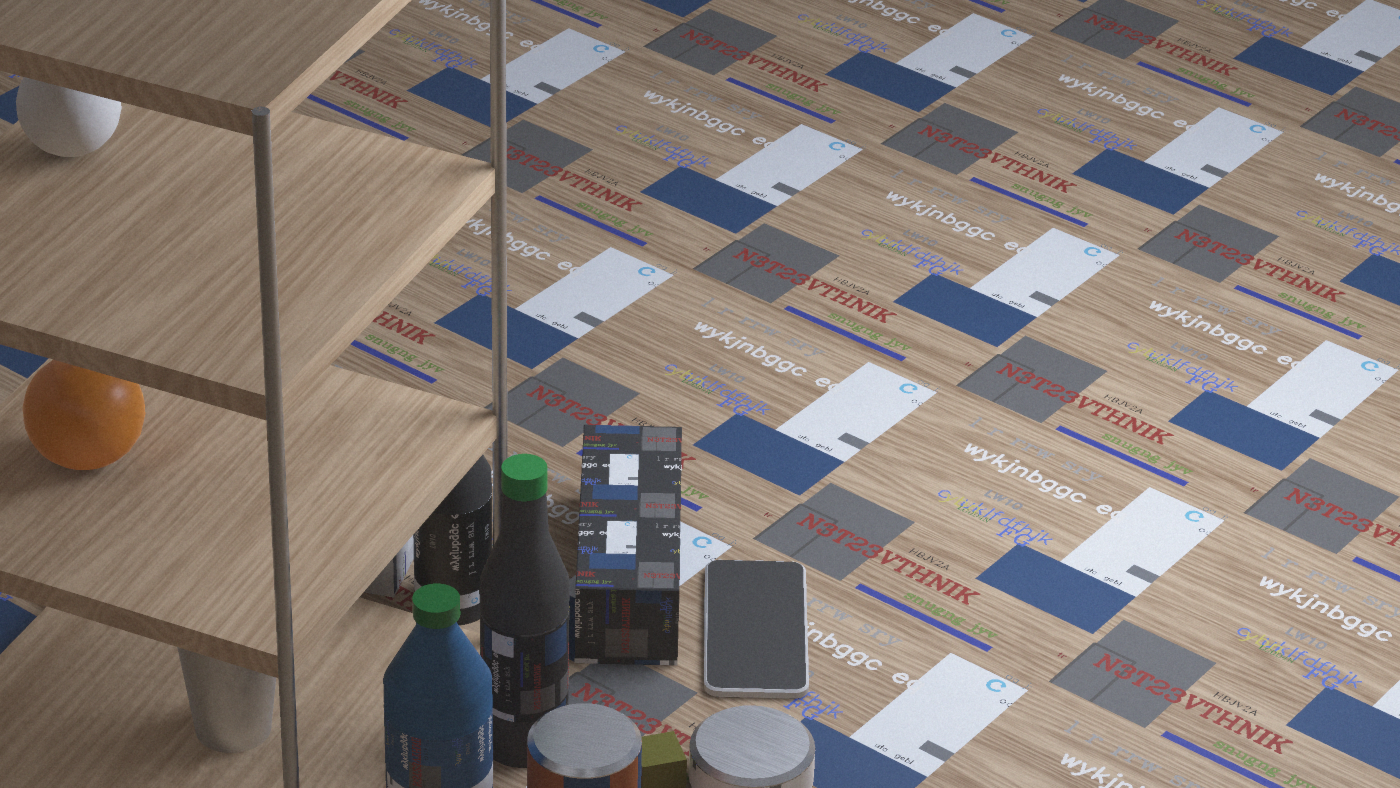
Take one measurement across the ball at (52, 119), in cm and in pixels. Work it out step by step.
Actual span ≈ 6.1 cm
Edge pixels: (17, 110), (111, 134)
Span in pixels = sqrt((111 - 17)^2 + (134 - 110)^2) = 97 px
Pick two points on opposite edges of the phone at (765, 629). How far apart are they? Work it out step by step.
Actual span ≈ 7.4 cm
Edge pixels: (704, 629), (807, 629)
Span in pixels = 807 - 704 = 103 px
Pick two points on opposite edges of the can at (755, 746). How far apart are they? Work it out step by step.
Actual span ≈ 8.4 cm
Edge pixels: (689, 746), (814, 746)
Span in pixels = 814 - 689 = 125 px
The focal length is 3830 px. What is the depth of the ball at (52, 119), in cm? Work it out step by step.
Depth = focal length * actual span / span in pixels = 3830 * 6.1 / 97 = 240.9 cm
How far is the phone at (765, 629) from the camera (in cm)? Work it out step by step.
Depth = focal length * actual span / span in pixels = 3830 * 7.4 / 103 = 275.2 cm
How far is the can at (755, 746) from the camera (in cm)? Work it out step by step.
Depth = focal length * actual span / span in pixels = 3830 * 8.4 / 125 = 257.4 cm
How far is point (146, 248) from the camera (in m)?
2.387
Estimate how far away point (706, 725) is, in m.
2.601
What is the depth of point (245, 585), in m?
2.425
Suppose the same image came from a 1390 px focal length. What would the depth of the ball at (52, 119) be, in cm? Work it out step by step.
Depth = focal length * actual span / span in pixels = 1390 * 6.1 / 97 = 87.4 cm
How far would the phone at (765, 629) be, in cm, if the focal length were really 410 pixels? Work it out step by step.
Depth = focal length * actual span / span in pixels = 410 * 7.4 / 103 = 29.5 cm
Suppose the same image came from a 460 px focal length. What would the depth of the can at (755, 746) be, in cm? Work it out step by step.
Depth = focal length * actual span / span in pixels = 460 * 8.4 / 125 = 30.9 cm
